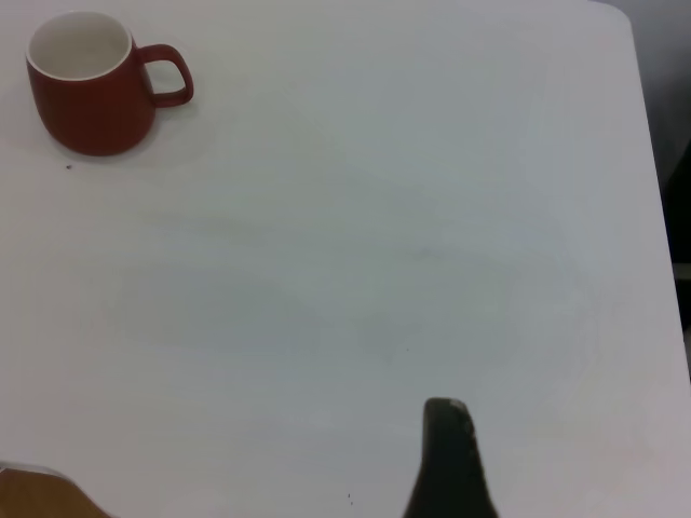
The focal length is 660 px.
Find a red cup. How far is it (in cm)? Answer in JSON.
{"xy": [86, 97], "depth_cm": 50.2}
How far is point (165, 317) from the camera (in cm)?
49.9
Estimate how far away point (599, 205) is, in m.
0.58
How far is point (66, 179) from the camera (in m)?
0.56
